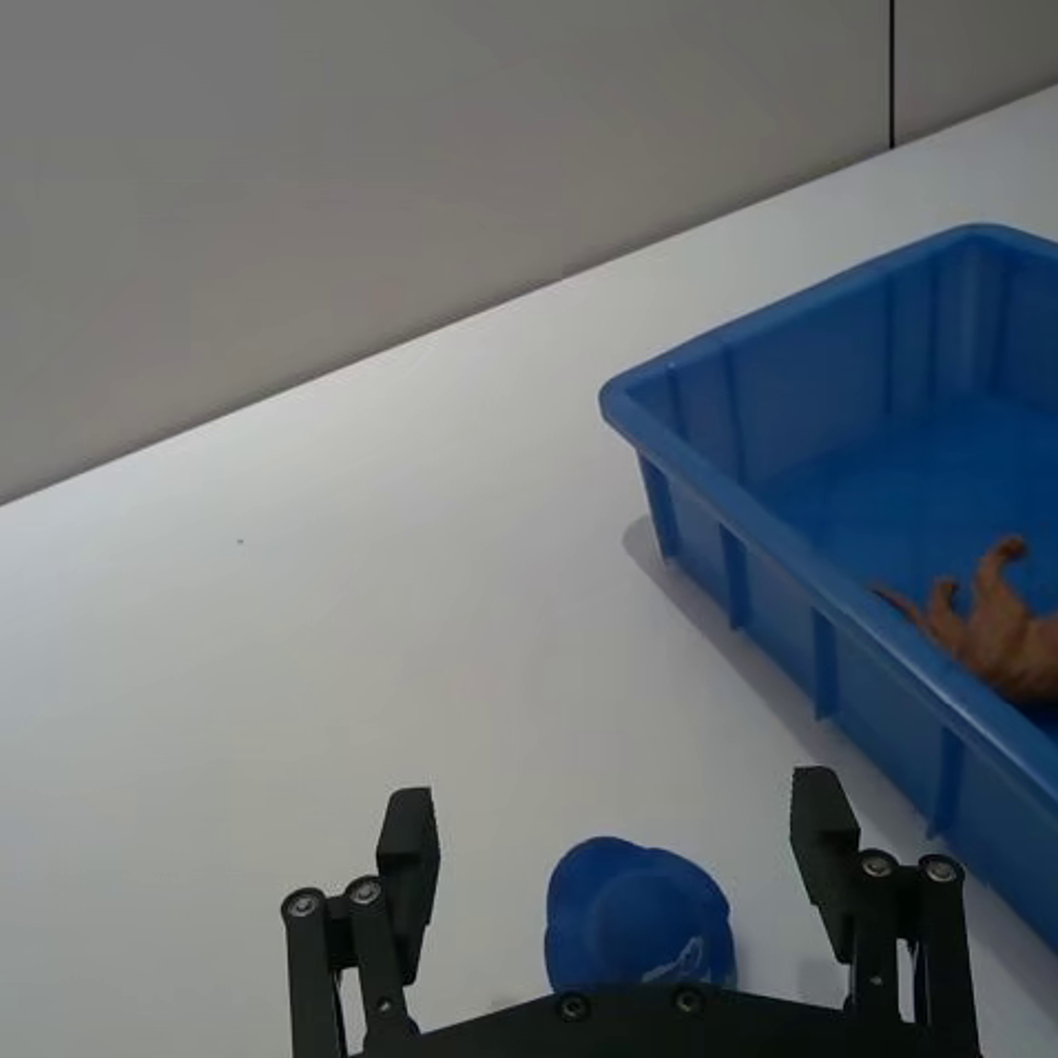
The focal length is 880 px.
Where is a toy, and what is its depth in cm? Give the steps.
Location: (634, 915)
Edges: (546, 915), (730, 910)
Apparent span = √((730 - 546)² + (915 - 910)²) = 184 px
True span ≈ 4.3 cm
Distance = focal length × true span / apparent span = 880 × 4.3 / 184 = 20.6 cm
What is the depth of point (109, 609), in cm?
37.5
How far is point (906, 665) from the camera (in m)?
0.18
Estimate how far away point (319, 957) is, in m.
0.15
